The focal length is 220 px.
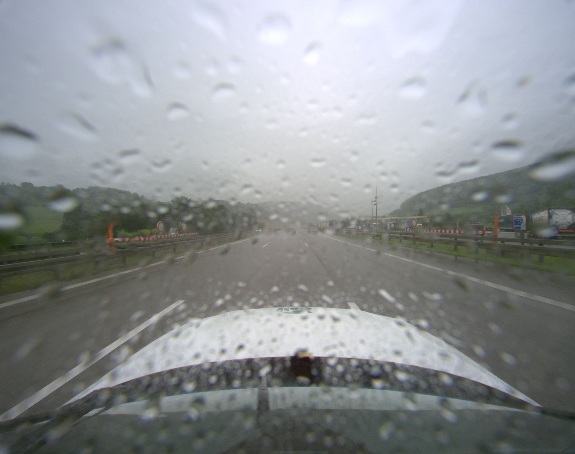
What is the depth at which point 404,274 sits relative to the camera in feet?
21.4

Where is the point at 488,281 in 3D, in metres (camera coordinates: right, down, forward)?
(5.22, 1.46, 5.71)

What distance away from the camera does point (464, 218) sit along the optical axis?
1236cm

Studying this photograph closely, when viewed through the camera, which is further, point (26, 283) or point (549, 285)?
point (26, 283)

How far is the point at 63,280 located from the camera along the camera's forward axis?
6.76 meters

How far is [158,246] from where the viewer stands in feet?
45.0

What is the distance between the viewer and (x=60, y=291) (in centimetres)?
539

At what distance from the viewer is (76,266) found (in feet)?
24.8

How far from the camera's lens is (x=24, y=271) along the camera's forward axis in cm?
562

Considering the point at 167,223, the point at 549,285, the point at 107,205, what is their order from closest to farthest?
1. the point at 549,285
2. the point at 167,223
3. the point at 107,205

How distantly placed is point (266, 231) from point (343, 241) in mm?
18510

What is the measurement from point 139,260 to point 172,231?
521cm

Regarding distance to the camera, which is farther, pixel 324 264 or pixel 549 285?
pixel 324 264

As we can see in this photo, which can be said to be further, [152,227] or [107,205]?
[107,205]

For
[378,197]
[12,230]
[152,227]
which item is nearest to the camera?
[152,227]

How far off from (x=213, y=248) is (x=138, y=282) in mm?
5277

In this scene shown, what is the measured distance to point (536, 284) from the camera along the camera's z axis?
5366mm

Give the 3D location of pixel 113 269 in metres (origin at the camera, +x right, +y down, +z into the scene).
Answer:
(-7.10, 1.74, 8.56)

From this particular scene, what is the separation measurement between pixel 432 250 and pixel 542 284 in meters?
7.44

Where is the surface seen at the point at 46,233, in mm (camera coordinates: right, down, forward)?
(-69974, 2146, 61384)

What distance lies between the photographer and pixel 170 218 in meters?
14.7

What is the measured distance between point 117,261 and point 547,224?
152 feet

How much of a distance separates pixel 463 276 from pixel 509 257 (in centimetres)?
590
